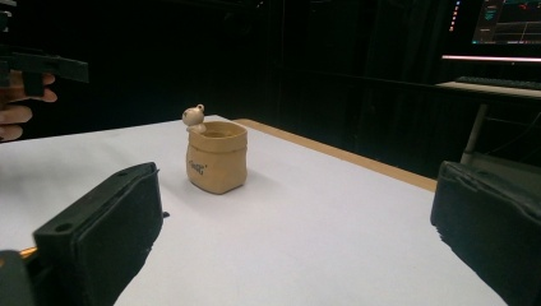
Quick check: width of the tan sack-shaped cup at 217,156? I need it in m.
0.077 metres
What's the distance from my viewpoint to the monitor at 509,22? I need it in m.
1.229 metres
